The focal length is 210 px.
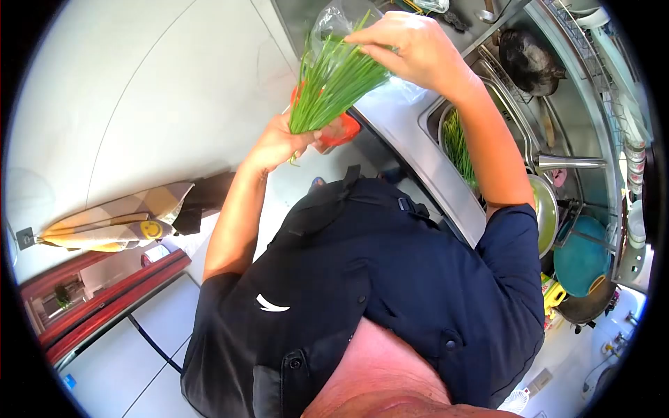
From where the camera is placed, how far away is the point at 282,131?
336 millimetres

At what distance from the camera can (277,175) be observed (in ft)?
4.882

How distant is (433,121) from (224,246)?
2.420ft

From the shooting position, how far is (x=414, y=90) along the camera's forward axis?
1.321ft

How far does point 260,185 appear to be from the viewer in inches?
14.39

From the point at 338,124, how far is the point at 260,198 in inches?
18.34

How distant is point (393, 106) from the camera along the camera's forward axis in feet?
1.860

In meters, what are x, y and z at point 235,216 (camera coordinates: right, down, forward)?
(-0.166, 0.035, 0.338)

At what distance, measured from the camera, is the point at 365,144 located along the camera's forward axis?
1259mm

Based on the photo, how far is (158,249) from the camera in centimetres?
135.9

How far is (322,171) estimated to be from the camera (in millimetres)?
1373

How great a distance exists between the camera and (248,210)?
13.77 inches

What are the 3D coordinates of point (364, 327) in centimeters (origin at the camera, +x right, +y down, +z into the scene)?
(2.9, 12.0, 16.8)

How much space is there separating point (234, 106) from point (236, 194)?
0.440m

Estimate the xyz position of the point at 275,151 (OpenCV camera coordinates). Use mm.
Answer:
(-93, -72, 336)
